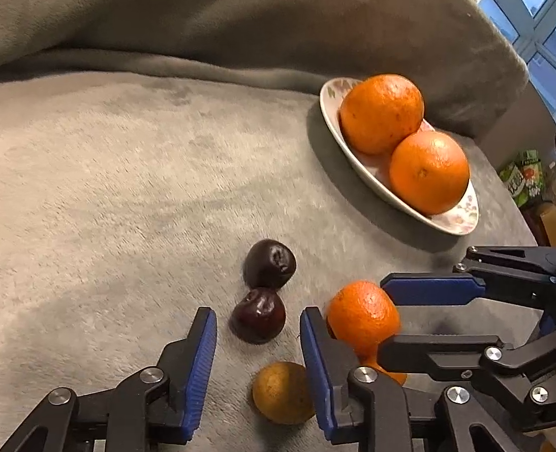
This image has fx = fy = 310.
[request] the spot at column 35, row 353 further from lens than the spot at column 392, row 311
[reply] Nope
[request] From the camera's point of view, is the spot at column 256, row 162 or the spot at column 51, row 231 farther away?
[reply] spot at column 256, row 162
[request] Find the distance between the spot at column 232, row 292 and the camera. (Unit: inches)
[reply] 5.6
